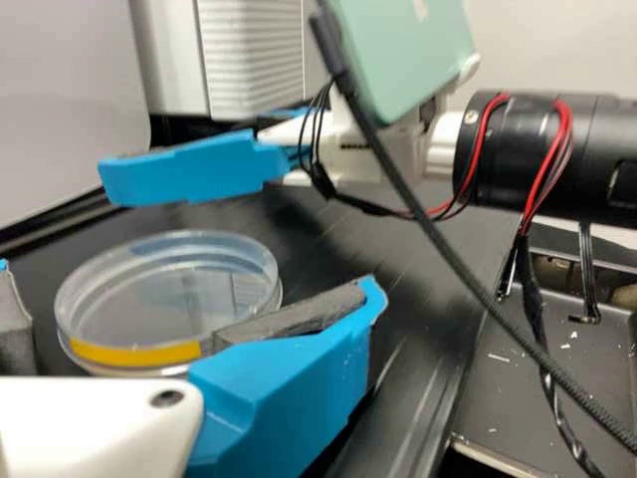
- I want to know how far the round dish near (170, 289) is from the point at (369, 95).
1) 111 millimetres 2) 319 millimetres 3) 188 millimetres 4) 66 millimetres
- 1)
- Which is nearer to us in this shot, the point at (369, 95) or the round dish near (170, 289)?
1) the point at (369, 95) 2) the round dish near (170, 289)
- 1)
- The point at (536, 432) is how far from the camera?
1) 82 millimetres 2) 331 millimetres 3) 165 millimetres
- 2)
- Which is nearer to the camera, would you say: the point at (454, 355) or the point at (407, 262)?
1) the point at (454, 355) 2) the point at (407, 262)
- 1)
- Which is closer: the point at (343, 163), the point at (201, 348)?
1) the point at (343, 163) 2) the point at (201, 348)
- 2)
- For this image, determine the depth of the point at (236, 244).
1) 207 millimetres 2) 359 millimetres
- 1)
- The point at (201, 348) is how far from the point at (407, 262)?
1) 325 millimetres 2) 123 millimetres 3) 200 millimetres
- 2)
